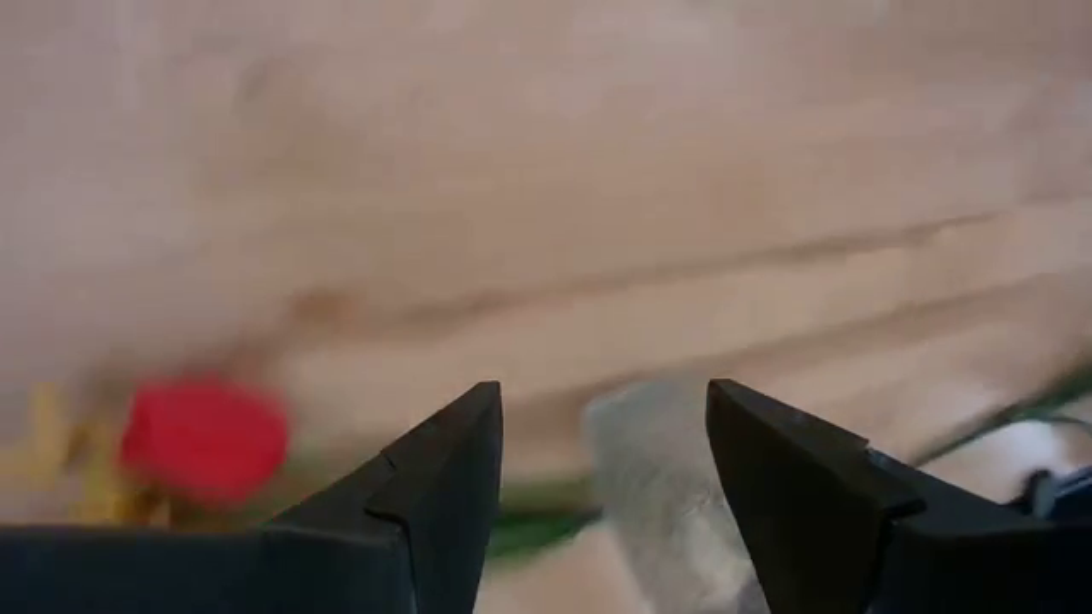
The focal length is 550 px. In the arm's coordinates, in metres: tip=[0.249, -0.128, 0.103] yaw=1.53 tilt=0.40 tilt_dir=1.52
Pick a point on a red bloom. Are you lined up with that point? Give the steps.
Red bloom: pixel (207, 434)
Where the gripper would land: (458, 267)
Gap right in the image ≈ -0.090 m
Gap up in the image ≈ -0.045 m
Image right, in the arm's axes = (cos(yaw), sin(yaw)) = (cos(1.53), sin(1.53)) = (0.041, 0.999)
Image up, in the arm's axes = (-sin(yaw), cos(yaw)) = (-0.999, 0.041)
Move = gap right * image right + gap up * image up = -0.090 * (0.041, 0.999) + (-0.045) * (-0.999, 0.041) = (0.041, -0.092) m
New position = tip + move = (0.249, -0.128) + (0.041, -0.092) = (0.290, -0.220) m
Distance to move = sqrt(0.041^2 + (-0.092)^2) = 0.101 m
Lined up (within 0.02 m)? 0.101 >= 0.02, so no
